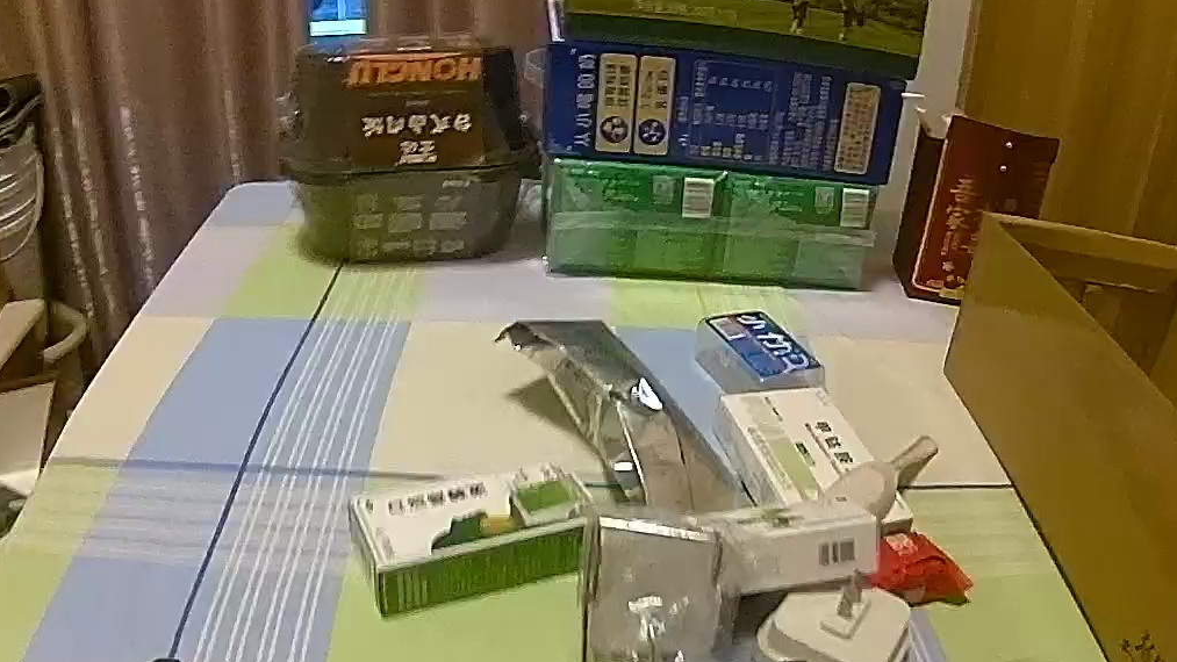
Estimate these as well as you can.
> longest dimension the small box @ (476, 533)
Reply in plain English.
That's around 11.1 centimeters.
